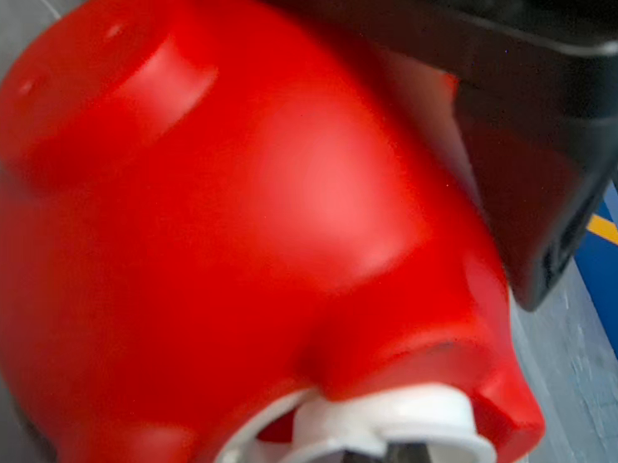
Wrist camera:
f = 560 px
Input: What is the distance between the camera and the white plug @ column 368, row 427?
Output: Approximately 3.6 inches
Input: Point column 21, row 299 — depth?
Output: Approximately 4.1 inches
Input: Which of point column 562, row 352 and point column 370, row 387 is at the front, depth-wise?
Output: Point column 370, row 387
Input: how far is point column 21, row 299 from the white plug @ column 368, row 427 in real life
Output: Approximately 2.4 inches
